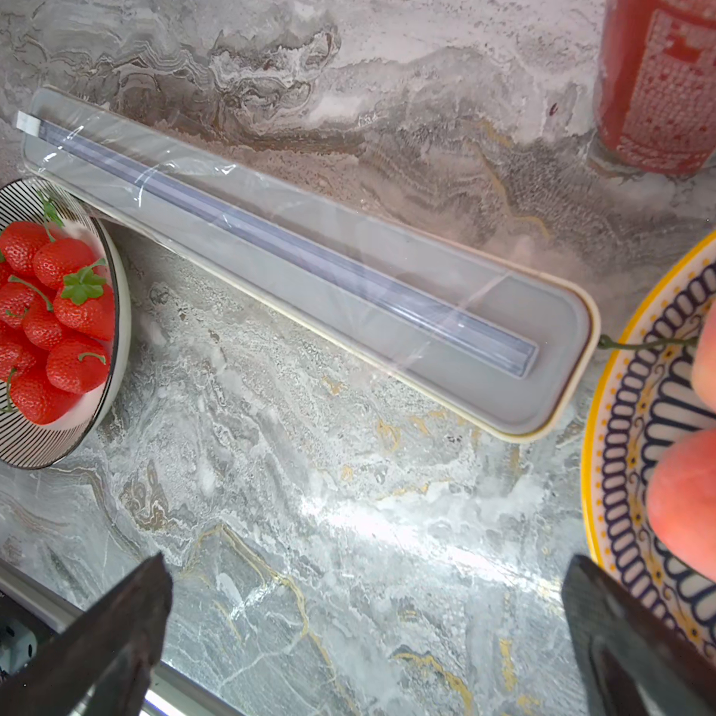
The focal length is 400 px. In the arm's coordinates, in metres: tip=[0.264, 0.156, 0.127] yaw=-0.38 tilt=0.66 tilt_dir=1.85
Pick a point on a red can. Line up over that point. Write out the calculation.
Red can: at (708, 68)
Going straight down, the gripper lands at: (464, 469)
Gap right in the image ~ 0.078 m
Gap up in the image ~ 0.118 m
Image right, in the arm's axes = (cos(yaw), sin(yaw)) = (cos(-0.38), sin(-0.38)) = (0.929, -0.371)
Image up, in the arm's axes = (-sin(yaw), cos(yaw)) = (0.371, 0.929)
Move = gap right * image right + gap up * image up = 0.078 * (0.929, -0.371) + 0.118 * (0.371, 0.929) = (0.116, 0.081) m
Target = tip + move = (0.264, 0.156) + (0.116, 0.081) = (0.380, 0.237) m
Distance to move = sqrt(0.116**2 + 0.081**2) = 0.141 m
Already lined up (within 0.02 m)? 0.141 >= 0.02, so no
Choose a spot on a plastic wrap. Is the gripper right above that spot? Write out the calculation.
Plastic wrap: at (485, 332)
Going straight down, the gripper lands at: (464, 469)
Gap right in the image ~ 0.019 m
Gap up in the image ~ 0.059 m
Image right, in the arm's axes = (cos(yaw), sin(yaw)) = (cos(-0.38), sin(-0.38)) = (0.929, -0.371)
Image up, in the arm's axes = (-sin(yaw), cos(yaw)) = (0.371, 0.929)
Move = gap right * image right + gap up * image up = 0.019 * (0.929, -0.371) + 0.059 * (0.371, 0.929) = (0.040, 0.048) m
Target = tip + move = (0.264, 0.156) + (0.040, 0.048) = (0.304, 0.204) m
Distance to move = sqrt(0.040**2 + 0.048**2) = 0.062 m
Lined up (within 0.02 m)? 0.062 >= 0.02, so no
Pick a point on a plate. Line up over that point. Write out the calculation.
Plate: at (28, 446)
Going straight down, the gripper lands at: (464, 469)
Gap right in the image ~ -0.355 m
Gap up in the image ~ -0.015 m, ignoring height (the point only appears above the landing spot because of the viewpoint)
Image right, in the arm's axes = (cos(yaw), sin(yaw)) = (cos(-0.38), sin(-0.38)) = (0.929, -0.371)
Image up, in the arm's axes = (-sin(yaw), cos(yaw)) = (0.371, 0.929)
Move = gap right * image right + gap up * image up = -0.355 * (0.929, -0.371) + (-0.015) * (0.371, 0.929) = (-0.335, 0.118) m
Target = tip + move = (0.264, 0.156) + (-0.335, 0.118) = (-0.071, 0.274) m
Distance to move = sqrt((-0.335)**2 + 0.118**2) = 0.355 m
Already lined up (within 0.02 m)? 0.355 >= 0.02, so no
